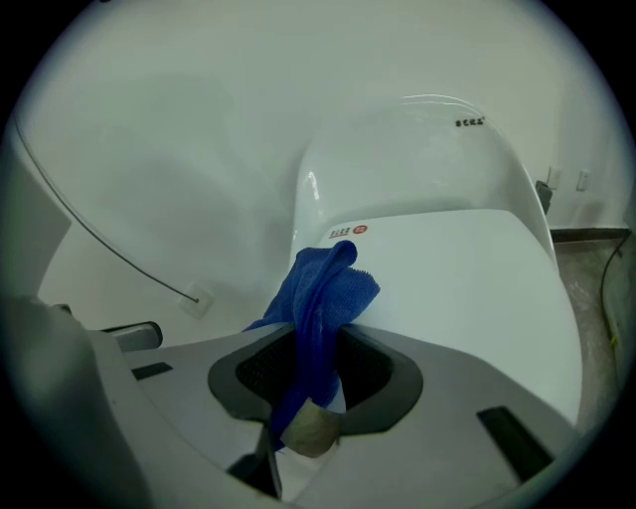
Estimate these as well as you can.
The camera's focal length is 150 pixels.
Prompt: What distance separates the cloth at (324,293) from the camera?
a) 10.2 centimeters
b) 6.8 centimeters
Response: a

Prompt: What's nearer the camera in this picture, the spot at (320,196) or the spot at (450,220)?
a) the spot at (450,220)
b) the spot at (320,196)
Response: a

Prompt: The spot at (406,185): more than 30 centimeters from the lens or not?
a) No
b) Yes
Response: a

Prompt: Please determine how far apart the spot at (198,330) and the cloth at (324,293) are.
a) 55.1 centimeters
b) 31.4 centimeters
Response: a

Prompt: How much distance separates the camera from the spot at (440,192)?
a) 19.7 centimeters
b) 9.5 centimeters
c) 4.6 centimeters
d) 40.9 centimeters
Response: a

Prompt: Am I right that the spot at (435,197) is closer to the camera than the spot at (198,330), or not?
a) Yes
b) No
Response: a

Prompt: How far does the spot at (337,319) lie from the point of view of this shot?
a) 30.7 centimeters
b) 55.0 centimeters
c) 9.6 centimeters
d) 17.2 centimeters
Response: c

